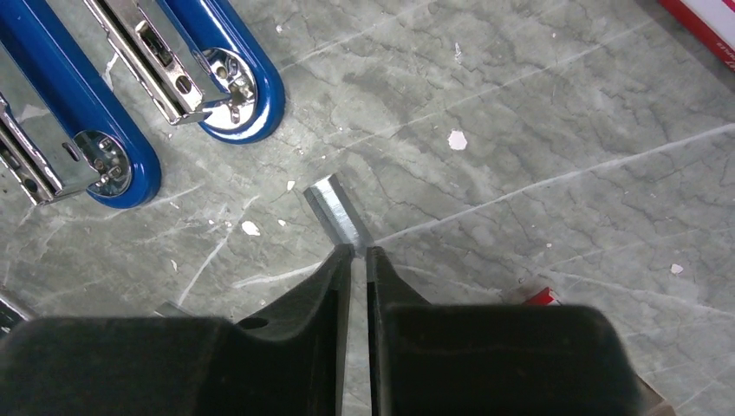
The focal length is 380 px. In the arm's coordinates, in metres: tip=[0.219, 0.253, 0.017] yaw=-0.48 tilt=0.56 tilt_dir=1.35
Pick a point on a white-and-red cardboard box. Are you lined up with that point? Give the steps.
White-and-red cardboard box: pixel (712, 21)
Going straight down, the gripper lands at: (364, 242)
Gap right in the picture ≈ 0.104 m
Gap up in the picture ≈ 0.081 m
Picture right, in the arm's axes = (cos(yaw), sin(yaw)) = (cos(-0.48), sin(-0.48)) = (0.887, -0.462)
Picture up, in the arm's axes = (-sin(yaw), cos(yaw)) = (0.462, 0.887)
Move = gap right × picture right + gap up × picture up = 0.104 × (0.887, -0.462) + 0.081 × (0.462, 0.887) = (0.130, 0.024) m
Target = tip + move = (0.219, 0.253) + (0.130, 0.024) = (0.349, 0.277) m
Length of the move = √(0.130² + 0.024²) = 0.132 m
Lined up (within 0.02 m)? 0.132 ≥ 0.02, so no
